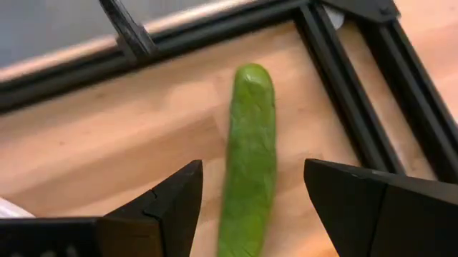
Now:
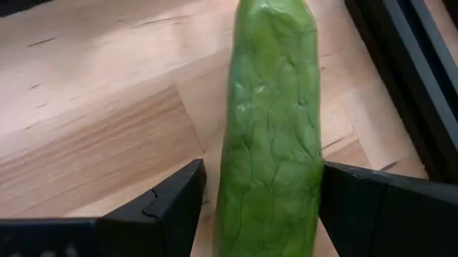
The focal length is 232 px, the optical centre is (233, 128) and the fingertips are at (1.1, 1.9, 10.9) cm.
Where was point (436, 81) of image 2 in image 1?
[363, 121]
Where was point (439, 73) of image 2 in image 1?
[365, 117]
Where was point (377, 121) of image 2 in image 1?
[334, 141]
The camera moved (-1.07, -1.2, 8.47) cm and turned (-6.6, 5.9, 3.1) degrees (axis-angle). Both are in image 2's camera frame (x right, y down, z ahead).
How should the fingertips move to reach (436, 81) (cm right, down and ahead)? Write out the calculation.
Same point in image 1: (363, 121)
Lens distortion: small
With the camera's turn undone = (363, 121) rotated by (6.6, -5.9, -3.1) degrees = (333, 89)
Shift in x = 333 - 436 = -103 px
Pixels from centre = 333 - 233 = 100 px
Depth = (focal length * move right - pixels from centre * move ahead) / shift = (232 * (-1.07) - 100 * 8.47) / (-103) = (-248.24 - 847) / (-103) = -1095.24 / (-103) = 10.6 cm
Right of the camera = (x - centre x) * depth / focal length = (436 - 233) * 10.6 / 232 = 9.3 cm
Down from the camera = (y - centre y) * depth / focal length = (81 - 128) * 10.6 / 232 = -2.1 cm
Offset = (right, down, depth) - fingertips = (9.3, -2.1, 10.6) - (1.1, 1.9, 10.9) = (8.2, -4.0, -0.3) cm
Is that point where the fingertips would close? no
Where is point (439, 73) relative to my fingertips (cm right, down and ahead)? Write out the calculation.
Same point in image 1: (365, 117)
Lens distortion: small
With the camera's turn undone = (365, 117) rotated by (6.6, -5.9, -3.1) degrees = (335, 85)
Shift in x = 335 - 439 = -104 px
Pixels from centre = 335 - 233 = 102 px
Depth = (focal length * move right - pixels from centre * move ahead) / shift = (232 * (-1.07) - 102 * 8.47) / (-104) = (-248.24 - 863.94) / (-104) = -1112.18 / (-104) = 10.7 cm
Right of the camera ~ 9.7 cm
Down from the camera ~ -2.6 cm
Offset = (right, down, depth) - fingertips = (9.7, -2.6, 10.7) - (1.1, 1.9, 10.9) = (8.6, -4.5, -0.2) cm
Is that point where the fingertips would close? no
